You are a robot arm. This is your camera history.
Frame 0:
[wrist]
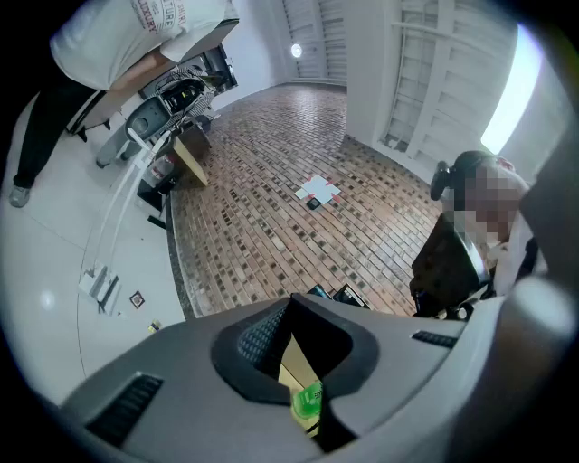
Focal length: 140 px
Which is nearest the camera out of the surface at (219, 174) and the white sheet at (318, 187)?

the white sheet at (318, 187)

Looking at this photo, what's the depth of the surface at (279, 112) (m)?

~2.22 metres

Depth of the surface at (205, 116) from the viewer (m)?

~2.36 metres

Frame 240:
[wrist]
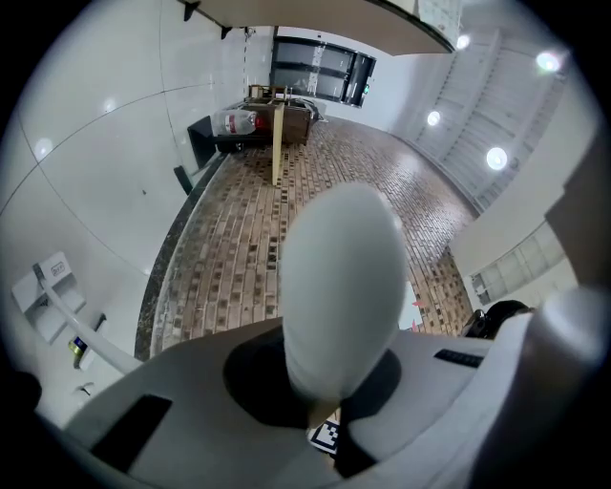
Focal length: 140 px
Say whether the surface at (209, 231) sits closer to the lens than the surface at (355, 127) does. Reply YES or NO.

YES

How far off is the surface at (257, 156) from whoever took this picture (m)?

~1.46 metres

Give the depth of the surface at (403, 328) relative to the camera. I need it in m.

~0.68 metres

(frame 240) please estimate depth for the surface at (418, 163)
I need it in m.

~2.81 metres

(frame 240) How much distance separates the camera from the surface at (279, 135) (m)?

~1.14 metres

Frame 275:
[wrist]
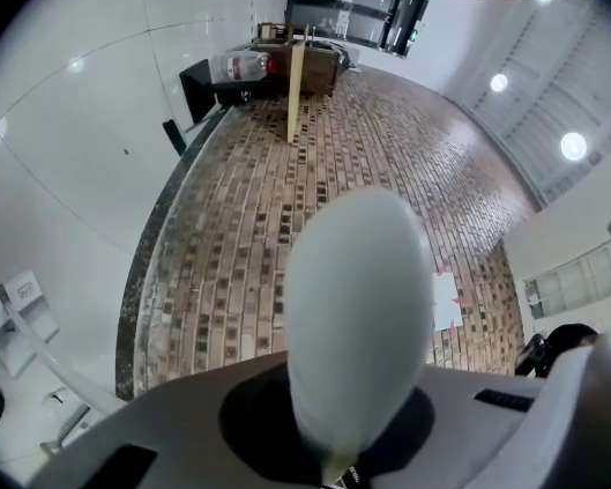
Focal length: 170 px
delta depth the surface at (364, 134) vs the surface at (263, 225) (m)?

~0.49 metres

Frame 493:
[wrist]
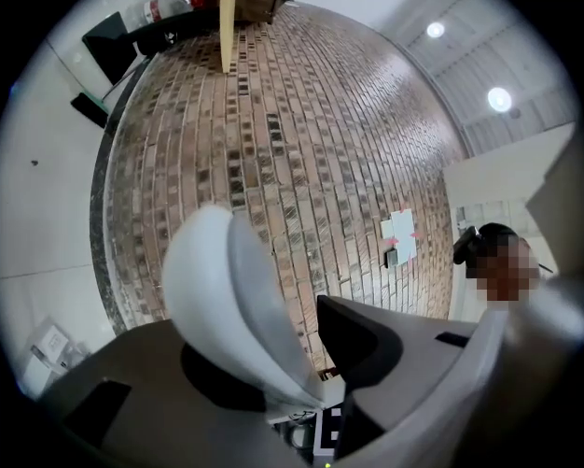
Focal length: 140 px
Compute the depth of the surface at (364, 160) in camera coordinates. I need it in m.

~0.61 metres

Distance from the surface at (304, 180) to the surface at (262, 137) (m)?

~0.25 metres

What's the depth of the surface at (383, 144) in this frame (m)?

~0.66 metres

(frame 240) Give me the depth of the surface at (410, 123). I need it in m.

~3.88 metres

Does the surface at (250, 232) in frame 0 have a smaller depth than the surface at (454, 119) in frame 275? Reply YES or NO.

YES

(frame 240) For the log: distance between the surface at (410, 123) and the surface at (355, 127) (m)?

~2.86 metres

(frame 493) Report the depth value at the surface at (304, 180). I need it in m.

~0.53 metres

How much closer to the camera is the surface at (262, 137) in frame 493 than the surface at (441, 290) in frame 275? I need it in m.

0.22 metres

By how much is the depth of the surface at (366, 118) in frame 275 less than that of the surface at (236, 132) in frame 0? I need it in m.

0.64 metres

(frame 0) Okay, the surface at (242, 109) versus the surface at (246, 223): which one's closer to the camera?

the surface at (246, 223)

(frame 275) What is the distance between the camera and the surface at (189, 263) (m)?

~0.69 metres

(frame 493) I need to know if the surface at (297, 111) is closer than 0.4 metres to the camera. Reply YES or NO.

NO

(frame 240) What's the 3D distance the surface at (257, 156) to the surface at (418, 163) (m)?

~3.78 metres

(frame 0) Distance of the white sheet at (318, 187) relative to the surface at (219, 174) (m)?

~1.24 metres

